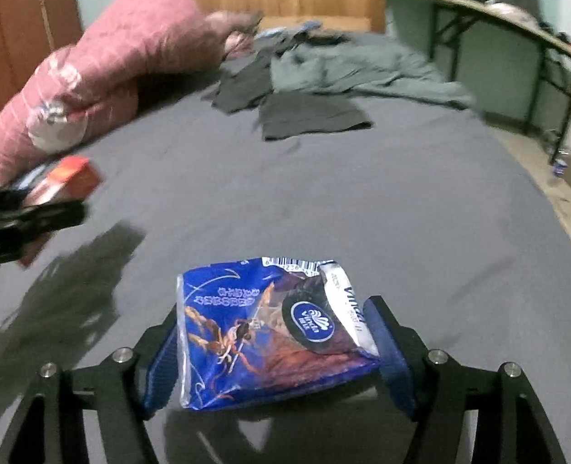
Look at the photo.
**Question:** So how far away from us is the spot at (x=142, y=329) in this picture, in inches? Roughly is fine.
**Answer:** 6

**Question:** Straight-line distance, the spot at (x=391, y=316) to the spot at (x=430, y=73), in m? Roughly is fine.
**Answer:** 0.69

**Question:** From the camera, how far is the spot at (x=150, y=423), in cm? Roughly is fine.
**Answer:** 11

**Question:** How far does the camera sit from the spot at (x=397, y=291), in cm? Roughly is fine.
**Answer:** 16

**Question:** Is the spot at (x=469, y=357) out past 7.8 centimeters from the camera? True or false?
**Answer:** True.

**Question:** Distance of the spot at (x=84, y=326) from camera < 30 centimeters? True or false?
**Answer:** True.

